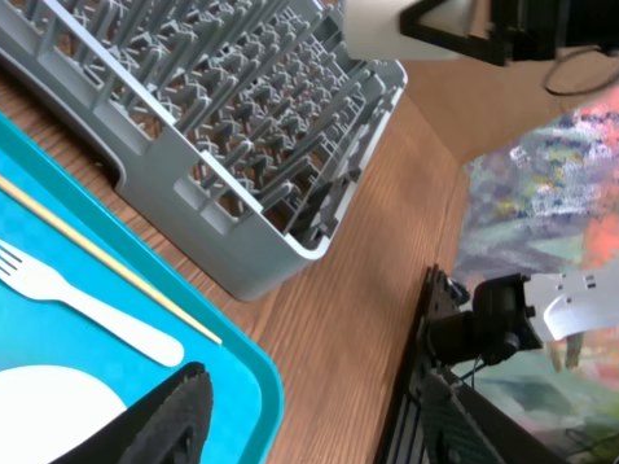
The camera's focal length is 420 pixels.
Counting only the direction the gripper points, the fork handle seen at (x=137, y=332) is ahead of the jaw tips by 8 inches.
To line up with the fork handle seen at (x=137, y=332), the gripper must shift left.
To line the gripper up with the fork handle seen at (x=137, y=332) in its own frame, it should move 6 inches left and 6 inches down.
